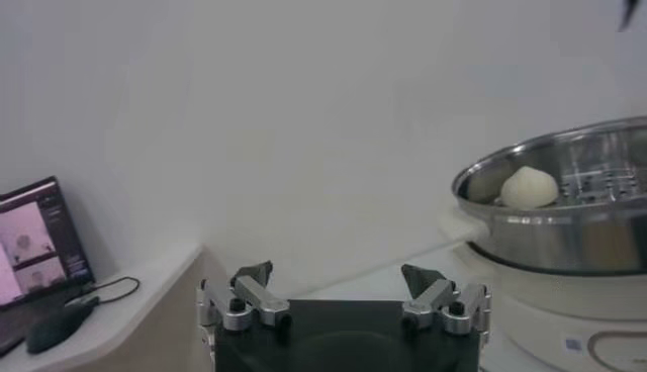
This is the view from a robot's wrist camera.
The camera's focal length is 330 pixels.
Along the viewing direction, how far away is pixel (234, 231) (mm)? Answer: It's roughly 752 millimeters from the lens.
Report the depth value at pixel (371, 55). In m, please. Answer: 0.669 meters from the camera.
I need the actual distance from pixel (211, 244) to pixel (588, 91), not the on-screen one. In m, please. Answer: About 0.871 meters apart.
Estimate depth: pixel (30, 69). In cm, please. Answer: It's roughly 67.9 centimeters from the lens.
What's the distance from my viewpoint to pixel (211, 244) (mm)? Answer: It's about 759 millimeters away.
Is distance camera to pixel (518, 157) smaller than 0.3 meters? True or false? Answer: False.
